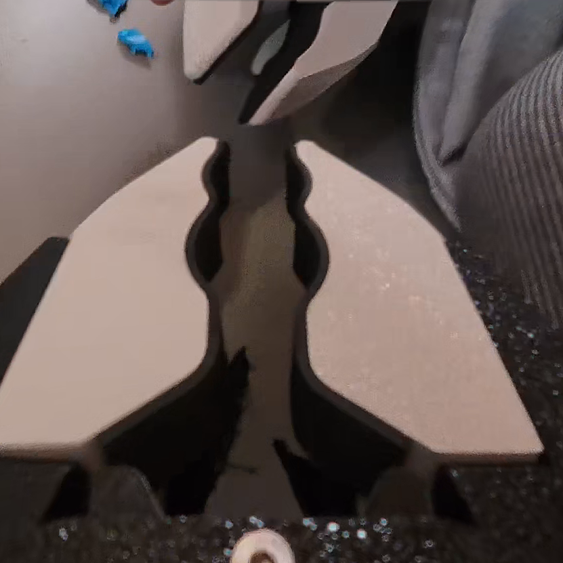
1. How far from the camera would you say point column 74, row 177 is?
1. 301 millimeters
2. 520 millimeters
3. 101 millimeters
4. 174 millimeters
4
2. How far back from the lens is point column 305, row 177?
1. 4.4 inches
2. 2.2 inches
1
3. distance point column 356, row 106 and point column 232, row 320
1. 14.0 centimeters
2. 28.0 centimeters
1
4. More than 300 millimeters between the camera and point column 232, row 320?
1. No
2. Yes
1
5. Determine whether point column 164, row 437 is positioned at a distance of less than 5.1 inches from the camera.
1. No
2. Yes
2
